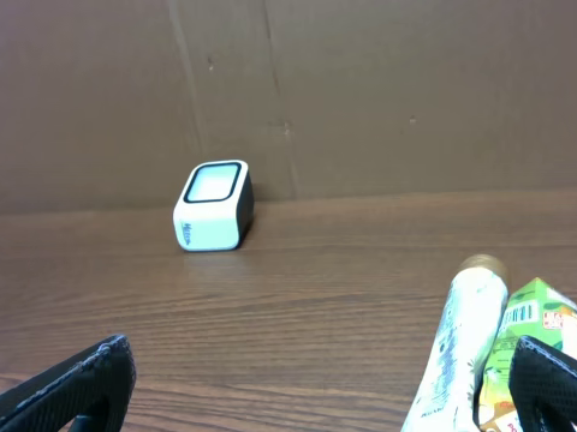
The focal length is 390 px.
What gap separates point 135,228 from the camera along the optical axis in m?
0.66

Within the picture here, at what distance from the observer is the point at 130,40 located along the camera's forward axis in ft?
2.02

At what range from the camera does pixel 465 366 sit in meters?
0.24

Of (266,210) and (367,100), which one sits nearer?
(367,100)

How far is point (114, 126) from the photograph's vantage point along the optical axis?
27.10 inches

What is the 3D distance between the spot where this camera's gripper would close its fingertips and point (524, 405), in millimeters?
48

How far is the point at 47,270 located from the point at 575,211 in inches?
28.58

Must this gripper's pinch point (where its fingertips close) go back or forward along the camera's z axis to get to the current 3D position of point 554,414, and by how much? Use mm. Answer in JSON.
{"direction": "back", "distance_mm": 19}

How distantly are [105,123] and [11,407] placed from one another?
707 millimetres

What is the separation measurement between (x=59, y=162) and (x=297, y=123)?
0.46 metres

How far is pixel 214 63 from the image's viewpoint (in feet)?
1.96

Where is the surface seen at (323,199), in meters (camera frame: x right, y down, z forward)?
(0.060, -0.027, 0.645)

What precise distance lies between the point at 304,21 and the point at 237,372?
1.504 ft

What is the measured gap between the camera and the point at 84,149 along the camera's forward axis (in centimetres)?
72.5

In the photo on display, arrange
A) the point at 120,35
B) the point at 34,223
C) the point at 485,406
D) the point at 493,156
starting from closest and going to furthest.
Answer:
the point at 485,406 < the point at 493,156 < the point at 120,35 < the point at 34,223

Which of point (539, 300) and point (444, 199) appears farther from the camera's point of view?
point (444, 199)

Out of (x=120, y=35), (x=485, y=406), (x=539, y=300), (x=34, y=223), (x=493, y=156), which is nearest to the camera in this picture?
(x=485, y=406)

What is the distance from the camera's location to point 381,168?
60.5 cm

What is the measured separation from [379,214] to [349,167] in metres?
0.10

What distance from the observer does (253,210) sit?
61.8 cm

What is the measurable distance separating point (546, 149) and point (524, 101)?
3.14 inches

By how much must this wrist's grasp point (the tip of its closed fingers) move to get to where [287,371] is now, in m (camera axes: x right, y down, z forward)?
(-0.007, 0.097, 0.236)

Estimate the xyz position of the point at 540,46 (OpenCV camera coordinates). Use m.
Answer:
(0.330, -0.223, 0.481)

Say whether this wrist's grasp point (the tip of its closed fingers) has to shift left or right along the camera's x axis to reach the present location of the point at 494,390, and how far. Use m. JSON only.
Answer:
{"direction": "right", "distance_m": 0.125}

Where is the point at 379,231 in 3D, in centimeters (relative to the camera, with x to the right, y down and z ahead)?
(12.3, 2.0, 51.9)

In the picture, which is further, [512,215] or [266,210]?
[266,210]

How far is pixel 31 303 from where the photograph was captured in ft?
1.65
